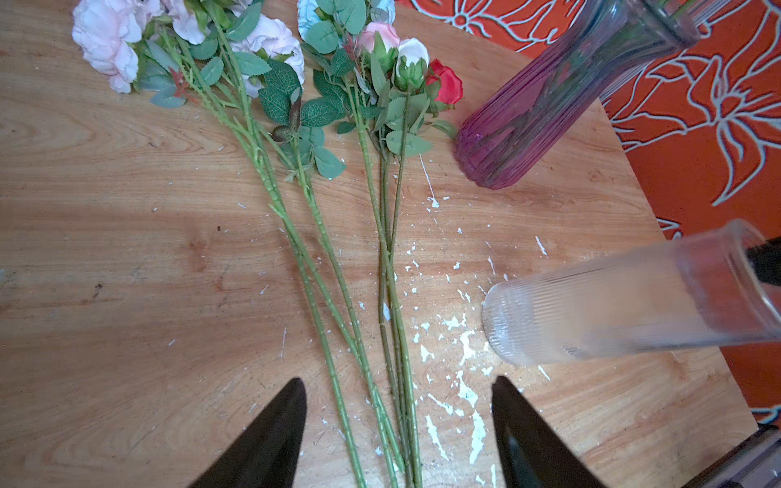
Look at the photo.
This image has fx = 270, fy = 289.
Prompt: Which would survive longer if the image were gradually cropped from the right: the purple vase seen at 622,33 or the green flower stem seen at 413,468? Format: JSON
Response: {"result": "the green flower stem"}

Prompt: Would denying that the purple vase seen at 622,33 is to the right of the green flower stem seen at 413,468 be a mistake? Format: JSON
Response: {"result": "yes"}

Prompt: Reading the photo row by row from the bottom, which of the purple vase seen at 622,33 or the green flower stem seen at 413,468 would you reach first? Format: JSON
Response: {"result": "the green flower stem"}

